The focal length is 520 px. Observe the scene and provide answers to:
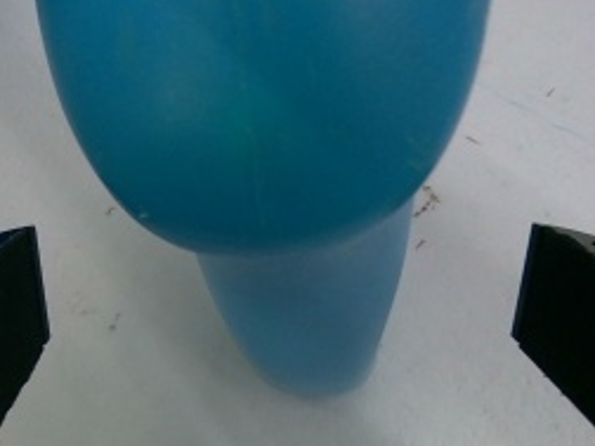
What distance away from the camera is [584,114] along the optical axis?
0.735 feet

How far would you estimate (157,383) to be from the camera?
18.8cm

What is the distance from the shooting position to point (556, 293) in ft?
0.31

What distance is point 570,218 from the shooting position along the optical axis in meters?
0.21

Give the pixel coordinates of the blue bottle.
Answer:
(256, 83)

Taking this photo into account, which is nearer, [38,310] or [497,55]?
[38,310]

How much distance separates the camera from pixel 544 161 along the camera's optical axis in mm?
217

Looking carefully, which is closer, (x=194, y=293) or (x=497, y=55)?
(x=194, y=293)

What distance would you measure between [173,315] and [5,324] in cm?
12.0

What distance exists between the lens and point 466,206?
0.691ft

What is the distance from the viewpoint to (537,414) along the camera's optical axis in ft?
0.59

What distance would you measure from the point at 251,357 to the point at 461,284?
81 mm

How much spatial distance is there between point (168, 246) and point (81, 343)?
0.05 m

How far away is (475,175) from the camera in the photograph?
21.6cm

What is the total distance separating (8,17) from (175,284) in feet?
0.67

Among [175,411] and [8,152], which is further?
[8,152]

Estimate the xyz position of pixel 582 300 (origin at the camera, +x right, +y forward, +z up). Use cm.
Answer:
(4.5, 8.9, -1.2)

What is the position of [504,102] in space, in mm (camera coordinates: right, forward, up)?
(86, 229, 51)
